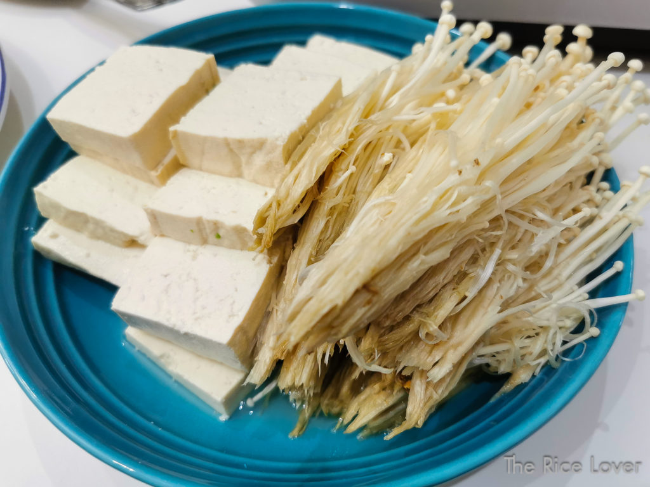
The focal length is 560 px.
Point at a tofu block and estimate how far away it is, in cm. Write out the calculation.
Location: (254, 122)
Opposite edges: (179, 158), (340, 80)
Size in pixels = √((340 - 179)² + (158 - 80)²) = 179 px
Real size ≈ 5.8 cm
Distance = focal length · real size / size in pixels = 560 · 5.8 / 179 = 18.1 cm
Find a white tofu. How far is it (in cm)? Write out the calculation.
Location: (133, 104)
Opposite edges: (64, 140), (214, 59)
Size in pixels = √((214 - 64)² + (140 - 59)²) = 170 px
Real size ≈ 5.9 cm
Distance = focal length · real size / size in pixels = 560 · 5.9 / 170 = 19.4 cm
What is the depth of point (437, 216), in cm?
14.0
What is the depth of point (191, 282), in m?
0.181
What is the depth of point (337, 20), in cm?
24.5
